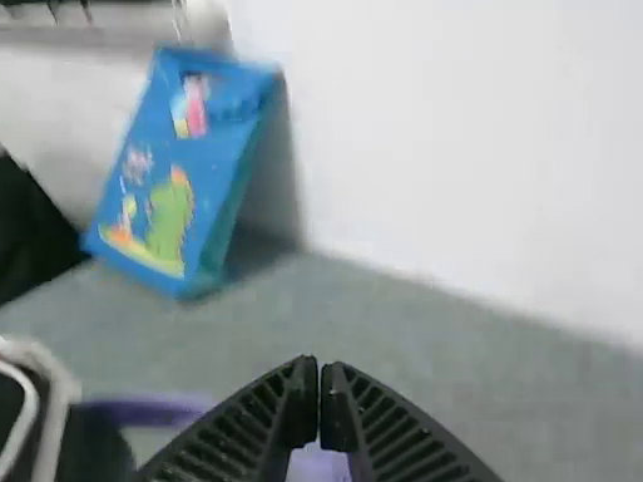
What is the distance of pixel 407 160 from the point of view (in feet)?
1.79

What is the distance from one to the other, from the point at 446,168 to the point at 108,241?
0.41 meters

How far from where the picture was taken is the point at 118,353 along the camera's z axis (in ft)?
1.81

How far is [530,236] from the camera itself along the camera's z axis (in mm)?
493

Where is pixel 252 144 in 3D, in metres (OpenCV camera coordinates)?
(-0.072, -0.101, 0.608)

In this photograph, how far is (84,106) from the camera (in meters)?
0.93

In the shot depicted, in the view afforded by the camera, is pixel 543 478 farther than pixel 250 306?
No

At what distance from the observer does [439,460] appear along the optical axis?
3.59 inches

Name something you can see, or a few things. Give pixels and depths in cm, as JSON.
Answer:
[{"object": "blue box", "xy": [183, 167], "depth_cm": 64.6}]

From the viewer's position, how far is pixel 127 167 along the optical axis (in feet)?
2.34

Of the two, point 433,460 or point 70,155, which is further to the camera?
point 70,155

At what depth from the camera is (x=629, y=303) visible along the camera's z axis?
18.07 inches

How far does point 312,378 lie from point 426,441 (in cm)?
3.6

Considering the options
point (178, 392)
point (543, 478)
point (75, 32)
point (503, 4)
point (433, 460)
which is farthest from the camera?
point (75, 32)

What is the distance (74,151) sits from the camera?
1.02m

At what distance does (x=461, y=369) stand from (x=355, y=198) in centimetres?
22.2

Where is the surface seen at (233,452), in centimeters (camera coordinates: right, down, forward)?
(-1.5, 3.6, 9.6)

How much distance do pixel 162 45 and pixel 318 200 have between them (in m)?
0.29
